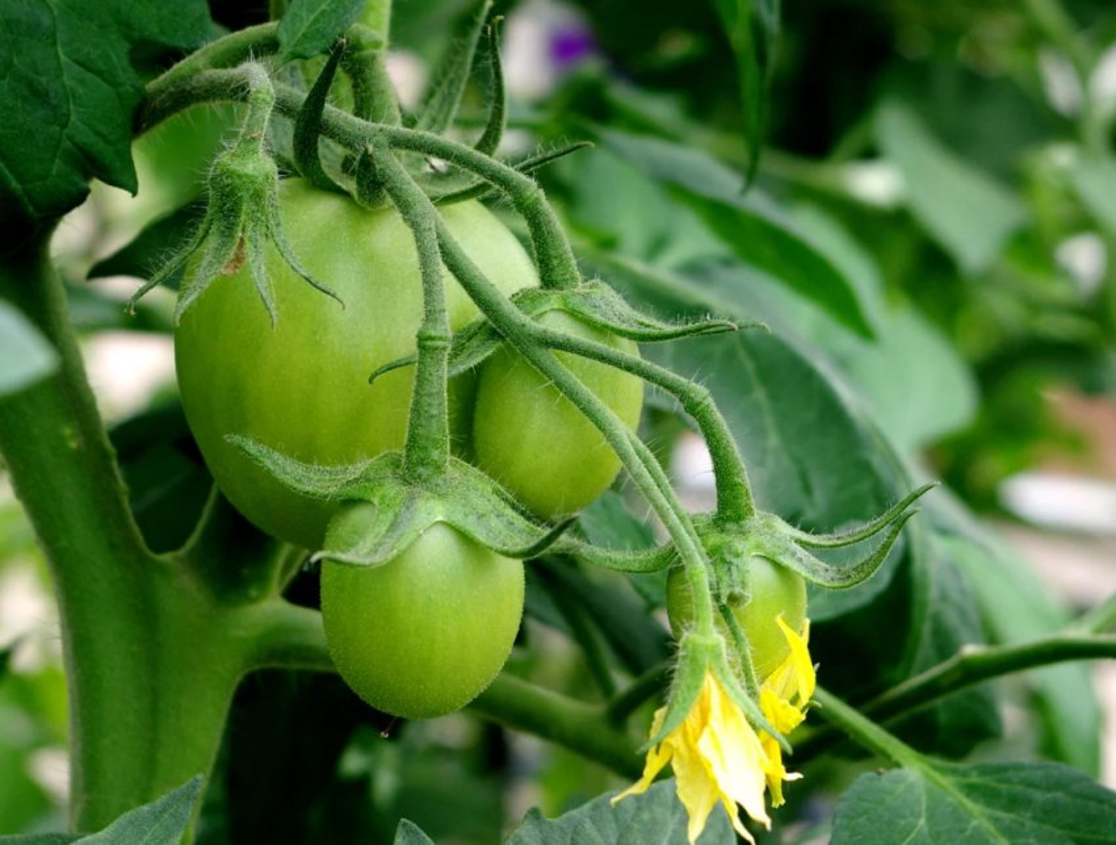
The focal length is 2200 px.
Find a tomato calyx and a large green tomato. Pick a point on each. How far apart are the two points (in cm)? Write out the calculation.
Tomato calyx: at (408, 506), depth ≈ 26.9 cm
Large green tomato: at (322, 347), depth ≈ 28.7 cm
Difference across the image ≈ 2.4 cm
Depth difference = 28.7 − 26.9 = 1.8 cm
Straight-line distance = √(difference across the image² + depth difference²) = √(2.4² + 1.8²) = 3.0 cm
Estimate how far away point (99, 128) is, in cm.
30.2
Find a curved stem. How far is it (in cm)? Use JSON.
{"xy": [401, 138], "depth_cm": 27.7}
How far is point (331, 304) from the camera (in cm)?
28.7
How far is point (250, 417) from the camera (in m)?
0.292
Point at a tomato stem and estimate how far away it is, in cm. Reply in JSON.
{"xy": [429, 330], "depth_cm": 26.8}
